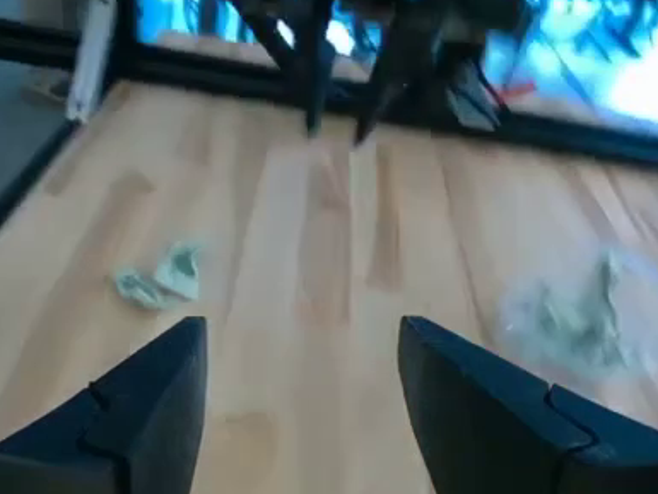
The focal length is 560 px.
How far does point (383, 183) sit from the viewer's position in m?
0.564

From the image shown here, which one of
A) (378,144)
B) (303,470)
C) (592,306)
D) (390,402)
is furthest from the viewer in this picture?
(378,144)

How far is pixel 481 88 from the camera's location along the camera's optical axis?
0.688m

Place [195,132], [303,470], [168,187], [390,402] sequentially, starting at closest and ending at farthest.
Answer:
[303,470], [390,402], [168,187], [195,132]

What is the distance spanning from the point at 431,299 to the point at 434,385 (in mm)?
353

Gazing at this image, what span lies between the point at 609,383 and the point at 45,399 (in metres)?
0.376

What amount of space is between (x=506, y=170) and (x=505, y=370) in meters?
0.583

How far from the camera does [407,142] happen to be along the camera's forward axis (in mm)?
644

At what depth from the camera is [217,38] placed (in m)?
0.736

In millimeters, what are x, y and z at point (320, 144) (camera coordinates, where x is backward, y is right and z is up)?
(-603, -11, 110)

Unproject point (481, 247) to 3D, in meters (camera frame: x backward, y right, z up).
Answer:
(-0.514, 0.133, 0.000)

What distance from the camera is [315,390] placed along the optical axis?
35.3 centimetres

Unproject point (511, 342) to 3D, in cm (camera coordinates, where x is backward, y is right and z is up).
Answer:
(-42.5, 13.2, -7.0)

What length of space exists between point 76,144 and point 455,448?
512 mm

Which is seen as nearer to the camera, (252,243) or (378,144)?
(252,243)

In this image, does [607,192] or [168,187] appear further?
[607,192]

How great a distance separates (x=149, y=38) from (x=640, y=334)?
0.586m

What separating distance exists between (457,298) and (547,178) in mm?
259

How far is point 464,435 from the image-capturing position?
8.7 cm

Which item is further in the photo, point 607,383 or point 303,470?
point 607,383

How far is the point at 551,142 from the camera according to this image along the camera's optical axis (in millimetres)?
688

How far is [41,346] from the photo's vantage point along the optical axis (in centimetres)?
33.0

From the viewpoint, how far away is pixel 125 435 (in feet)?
0.198
